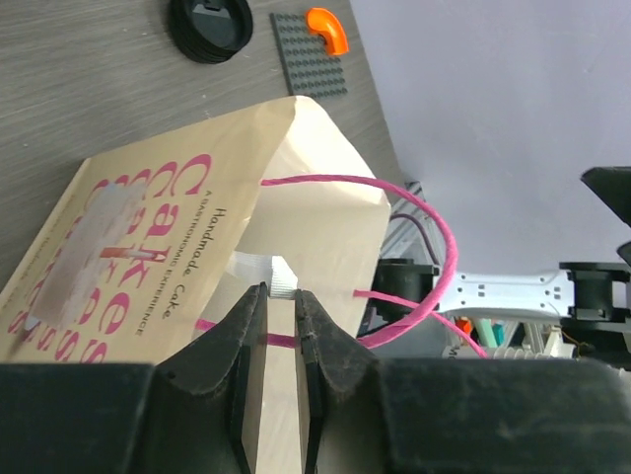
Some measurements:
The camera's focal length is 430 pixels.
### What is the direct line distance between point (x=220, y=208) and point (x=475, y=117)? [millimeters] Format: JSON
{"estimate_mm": 666}

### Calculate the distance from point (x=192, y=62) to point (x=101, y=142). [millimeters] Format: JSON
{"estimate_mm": 155}

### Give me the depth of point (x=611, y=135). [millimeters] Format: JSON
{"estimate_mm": 656}

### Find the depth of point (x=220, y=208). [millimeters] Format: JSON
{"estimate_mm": 196}

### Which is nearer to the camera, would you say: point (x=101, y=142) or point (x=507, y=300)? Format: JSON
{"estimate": "point (x=101, y=142)"}

